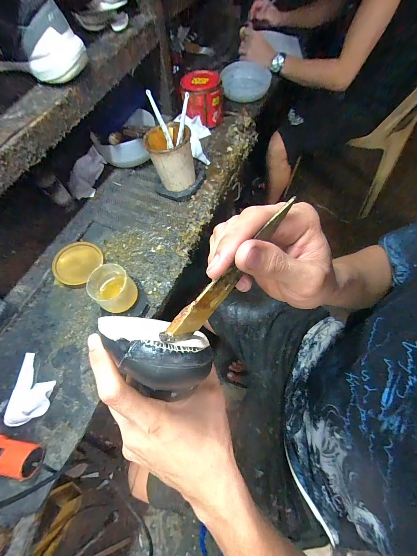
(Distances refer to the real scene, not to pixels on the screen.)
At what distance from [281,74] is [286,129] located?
15.8cm

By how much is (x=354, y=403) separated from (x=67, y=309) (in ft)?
1.58

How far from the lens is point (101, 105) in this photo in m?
0.50

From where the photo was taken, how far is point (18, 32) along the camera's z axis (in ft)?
1.26

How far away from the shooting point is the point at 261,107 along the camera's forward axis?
2.700 ft

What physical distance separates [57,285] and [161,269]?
0.20 metres

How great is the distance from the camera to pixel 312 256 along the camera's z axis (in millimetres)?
191

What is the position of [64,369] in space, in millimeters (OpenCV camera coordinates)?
(-240, 155, 415)

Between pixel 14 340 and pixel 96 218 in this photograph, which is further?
pixel 96 218

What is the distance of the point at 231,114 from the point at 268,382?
748 millimetres

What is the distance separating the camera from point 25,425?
0.38m

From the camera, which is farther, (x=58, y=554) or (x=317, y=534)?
(x=58, y=554)

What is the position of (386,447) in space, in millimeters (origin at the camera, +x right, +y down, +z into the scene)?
(164, 157, 221)

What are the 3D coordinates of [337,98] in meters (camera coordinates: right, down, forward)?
(0.431, -0.595, 0.852)

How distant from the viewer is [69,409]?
0.39 metres

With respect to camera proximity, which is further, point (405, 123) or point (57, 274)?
point (405, 123)

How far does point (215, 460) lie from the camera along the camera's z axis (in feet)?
0.67

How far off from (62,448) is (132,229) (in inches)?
15.80

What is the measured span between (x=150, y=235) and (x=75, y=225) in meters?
0.17

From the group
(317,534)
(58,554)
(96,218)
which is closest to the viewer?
(317,534)

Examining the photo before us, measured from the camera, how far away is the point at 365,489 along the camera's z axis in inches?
9.51

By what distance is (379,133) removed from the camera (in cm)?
94.8

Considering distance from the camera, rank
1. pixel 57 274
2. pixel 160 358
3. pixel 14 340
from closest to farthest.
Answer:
pixel 160 358
pixel 14 340
pixel 57 274
